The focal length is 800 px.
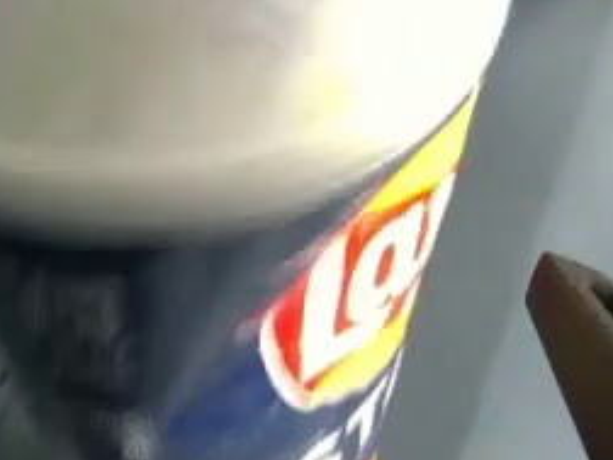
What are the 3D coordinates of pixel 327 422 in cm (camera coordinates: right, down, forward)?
(0.3, 3.0, 12.3)

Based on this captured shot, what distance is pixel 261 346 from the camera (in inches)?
3.84

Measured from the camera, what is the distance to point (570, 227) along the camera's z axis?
1.097 feet

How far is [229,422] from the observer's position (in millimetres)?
106

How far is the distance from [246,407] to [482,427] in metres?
0.19

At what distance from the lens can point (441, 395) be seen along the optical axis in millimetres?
286

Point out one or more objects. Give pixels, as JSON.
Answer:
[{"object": "blue can", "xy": [217, 278]}]

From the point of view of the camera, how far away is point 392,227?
10.0 centimetres

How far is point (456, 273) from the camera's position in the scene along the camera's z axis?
0.32 m

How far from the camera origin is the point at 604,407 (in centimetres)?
11.2

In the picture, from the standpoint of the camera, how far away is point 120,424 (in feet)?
0.33

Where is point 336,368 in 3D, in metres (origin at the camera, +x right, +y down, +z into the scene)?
(0.004, 0.019, 0.113)
